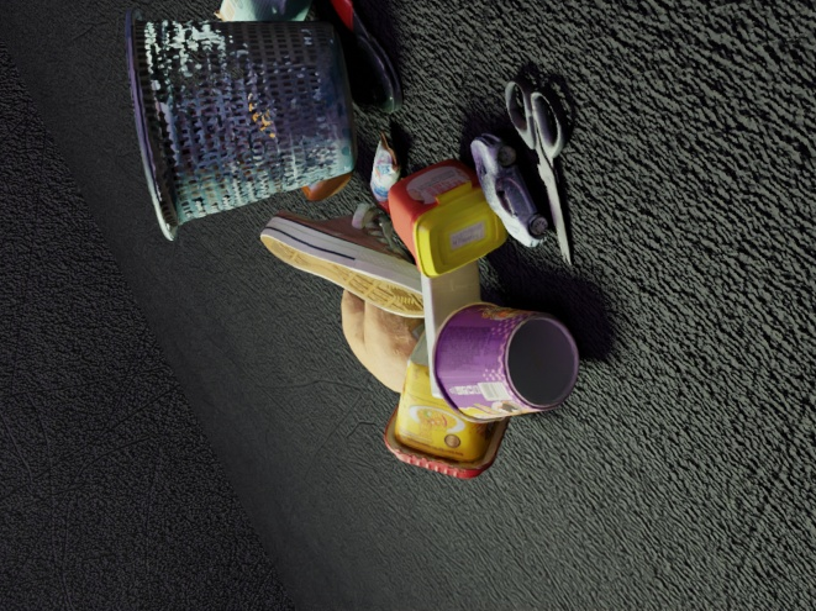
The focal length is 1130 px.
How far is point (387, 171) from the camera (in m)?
1.138
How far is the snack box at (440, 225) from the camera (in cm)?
100.4
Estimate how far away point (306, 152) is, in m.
1.248
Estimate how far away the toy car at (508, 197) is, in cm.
94.3
